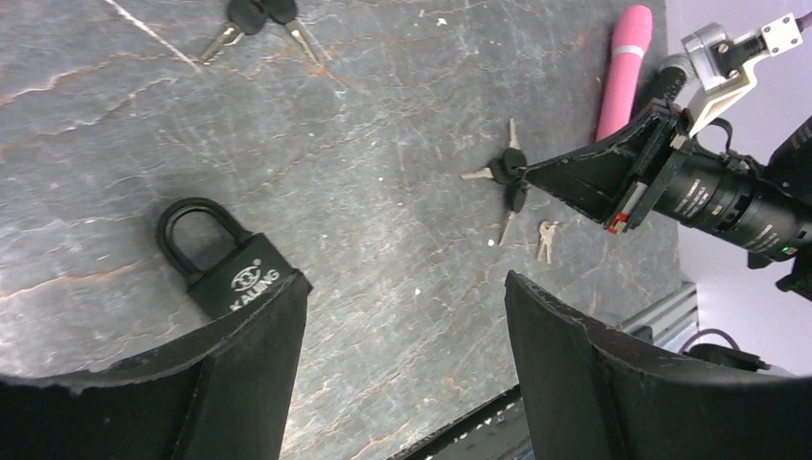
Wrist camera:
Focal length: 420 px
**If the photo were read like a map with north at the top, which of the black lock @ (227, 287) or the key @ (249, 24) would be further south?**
The black lock

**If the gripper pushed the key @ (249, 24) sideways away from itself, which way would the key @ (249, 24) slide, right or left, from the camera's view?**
Left

